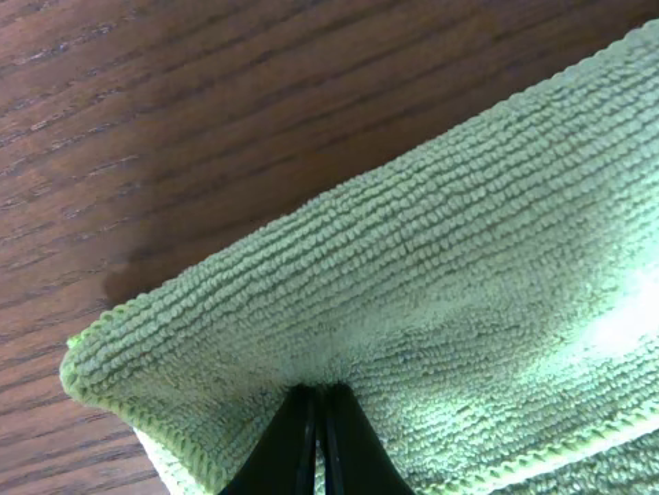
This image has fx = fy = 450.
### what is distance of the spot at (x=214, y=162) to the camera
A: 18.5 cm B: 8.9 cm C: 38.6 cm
B

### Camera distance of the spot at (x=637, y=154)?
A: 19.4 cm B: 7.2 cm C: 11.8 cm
B

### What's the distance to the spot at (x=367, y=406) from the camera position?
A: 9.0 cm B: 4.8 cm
A

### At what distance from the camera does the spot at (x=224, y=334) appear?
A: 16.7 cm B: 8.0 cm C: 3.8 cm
B

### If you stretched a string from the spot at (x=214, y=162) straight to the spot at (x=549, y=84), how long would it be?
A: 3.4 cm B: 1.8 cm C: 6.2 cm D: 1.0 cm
C

